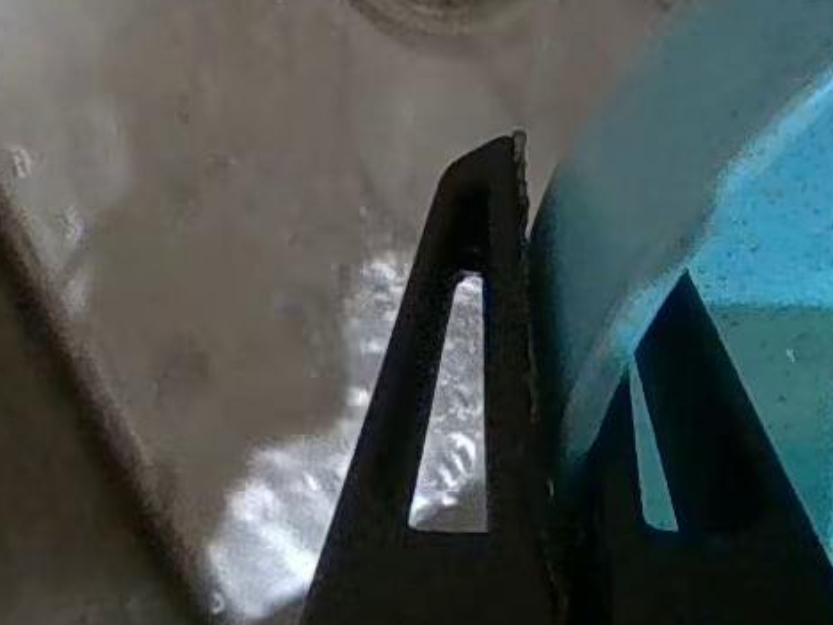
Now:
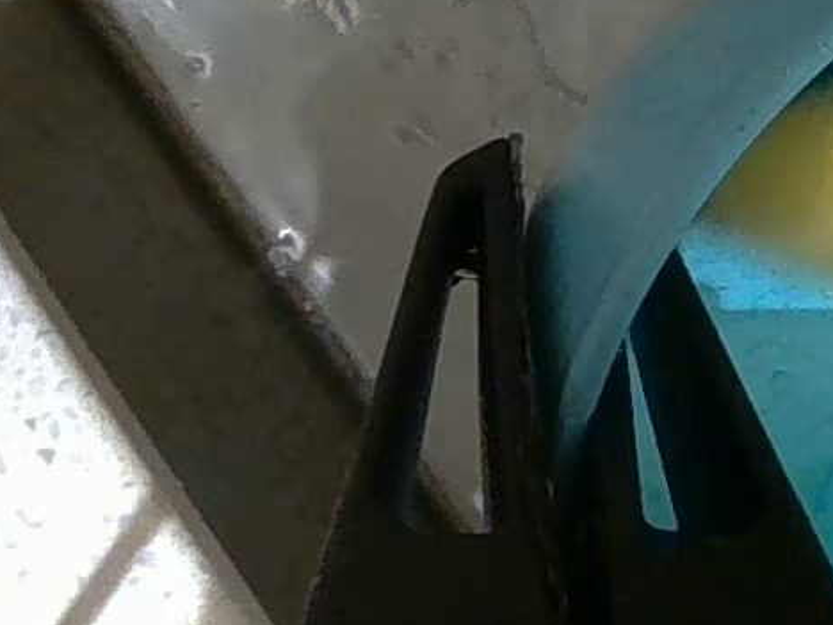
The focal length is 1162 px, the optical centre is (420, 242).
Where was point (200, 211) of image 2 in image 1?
[0, 279]
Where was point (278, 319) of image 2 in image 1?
[65, 399]
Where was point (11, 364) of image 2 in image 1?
out of view
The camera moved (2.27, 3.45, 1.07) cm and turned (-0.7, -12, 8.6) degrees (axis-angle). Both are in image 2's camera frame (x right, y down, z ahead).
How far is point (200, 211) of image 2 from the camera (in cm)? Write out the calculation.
Same point in image 1: (0, 279)
Lens distortion: small
With the camera's turn undone = (0, 279) rotated by (0.7, 12, -8.6) degrees = (267, 305)
Disparity in y = 305 - 211 = 94 px
Pixels from centre = 305 - 242 = 63 px
Depth = (focal length * move down - pixels from centre * move ahead) / disparity = (1162 * 3.45 - 63 * 1.07) / 94 = (4008.9 - 67.41) / 94 = 3941.49 / 94 = 41.9 cm
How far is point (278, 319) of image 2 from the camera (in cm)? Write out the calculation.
Same point in image 1: (65, 399)
Lens distortion: small
With the camera's turn undone = (65, 399) rotated by (0.7, 12, -8.6) degrees = (343, 410)
Disparity in y = 410 - 319 = 91 px
Pixels from centre = 410 - 242 = 168 px
Depth = (focal length * move down - pixels from centre * move ahead) / disparity = (1162 * 3.45 - 168 * 1.07) / 91 = (4008.9 - 179.76) / 91 = 3829.14 / 91 = 42.1 cm
